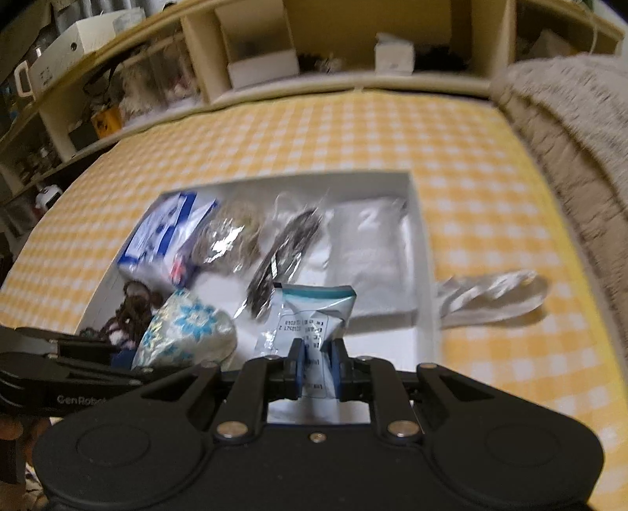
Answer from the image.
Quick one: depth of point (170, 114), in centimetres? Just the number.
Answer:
61.7
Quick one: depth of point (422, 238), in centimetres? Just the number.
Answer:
22.1
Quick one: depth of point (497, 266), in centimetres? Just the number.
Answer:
25.0
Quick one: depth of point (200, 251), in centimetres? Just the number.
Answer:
27.8
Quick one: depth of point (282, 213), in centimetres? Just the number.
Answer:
30.8
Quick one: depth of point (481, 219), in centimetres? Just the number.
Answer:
28.7
